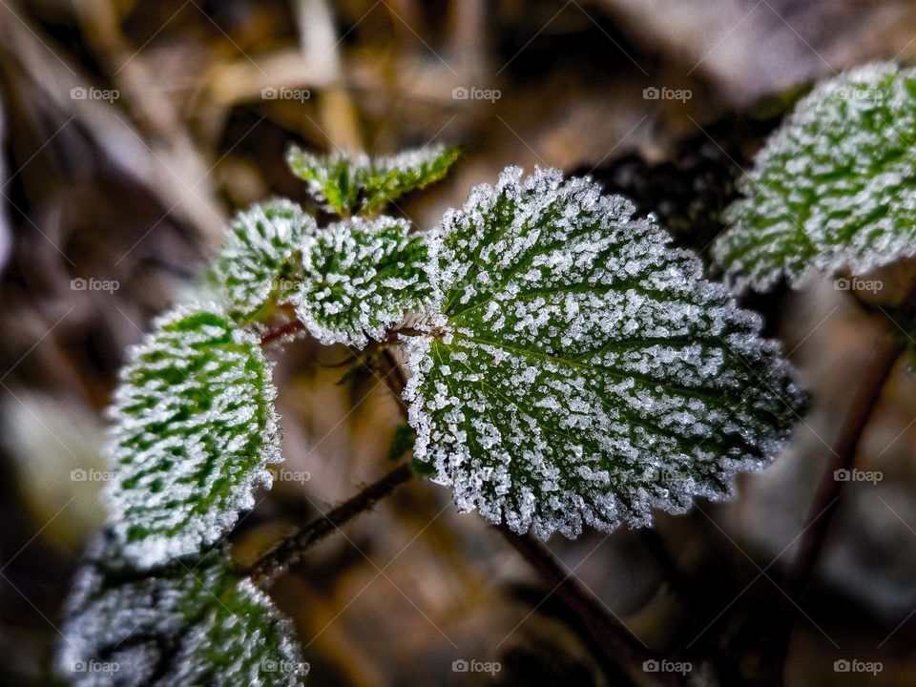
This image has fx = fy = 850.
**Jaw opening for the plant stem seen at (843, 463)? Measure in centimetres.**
Best guess: 0.2 cm.

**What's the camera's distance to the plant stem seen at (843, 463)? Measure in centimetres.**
Approximately 8.0 cm.

